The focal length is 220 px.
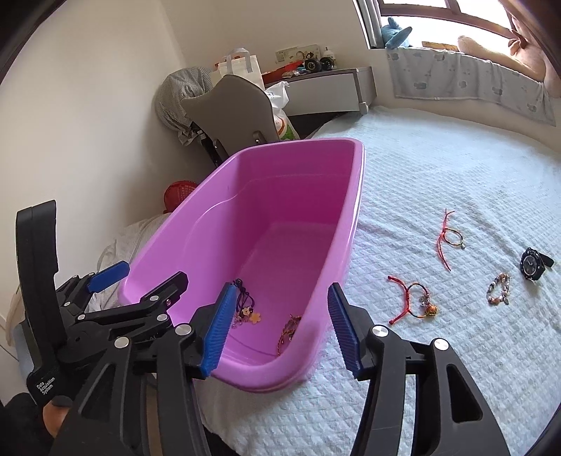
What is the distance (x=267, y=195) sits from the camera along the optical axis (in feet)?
1.469

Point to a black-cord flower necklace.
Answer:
(245, 310)

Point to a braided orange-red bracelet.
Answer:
(288, 330)

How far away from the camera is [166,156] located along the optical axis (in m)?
1.089

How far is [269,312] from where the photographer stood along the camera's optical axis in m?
0.346

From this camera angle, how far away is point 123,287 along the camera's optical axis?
0.206 meters

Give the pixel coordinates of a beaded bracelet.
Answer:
(498,289)

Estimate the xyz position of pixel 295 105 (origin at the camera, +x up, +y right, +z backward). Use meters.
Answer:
(0.660, 0.064, -0.913)

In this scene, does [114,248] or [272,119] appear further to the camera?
[114,248]

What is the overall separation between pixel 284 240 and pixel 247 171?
16.3 centimetres

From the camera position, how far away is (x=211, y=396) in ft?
0.848

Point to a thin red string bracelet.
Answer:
(449, 239)

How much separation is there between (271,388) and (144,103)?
1409 mm

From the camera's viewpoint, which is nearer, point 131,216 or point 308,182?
point 308,182

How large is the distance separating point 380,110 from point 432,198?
0.832 m

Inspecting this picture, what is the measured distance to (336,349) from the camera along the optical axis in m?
0.274

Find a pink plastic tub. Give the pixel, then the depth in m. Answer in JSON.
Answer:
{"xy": [351, 225], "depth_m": 0.180}

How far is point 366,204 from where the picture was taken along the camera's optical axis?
0.462 meters

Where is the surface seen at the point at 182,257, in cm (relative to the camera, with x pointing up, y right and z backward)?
(-2.8, -15.1, -30.5)

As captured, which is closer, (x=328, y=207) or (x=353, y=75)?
(x=328, y=207)

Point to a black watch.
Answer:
(533, 265)

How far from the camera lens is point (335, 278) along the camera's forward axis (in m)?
0.148

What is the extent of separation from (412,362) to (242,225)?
0.392 m
